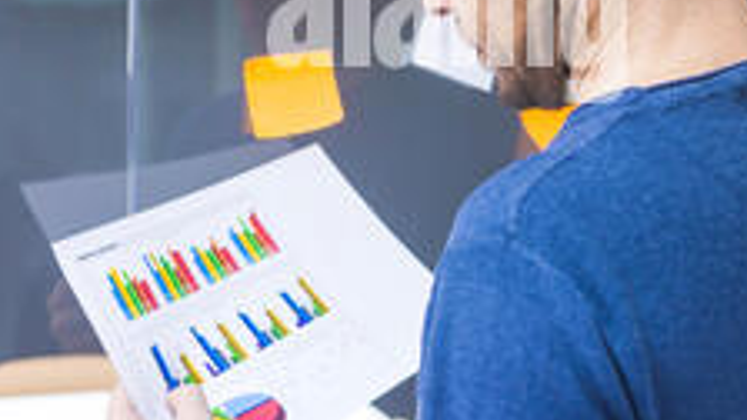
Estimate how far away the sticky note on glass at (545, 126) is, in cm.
144.6
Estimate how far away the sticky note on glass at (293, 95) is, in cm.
146.1
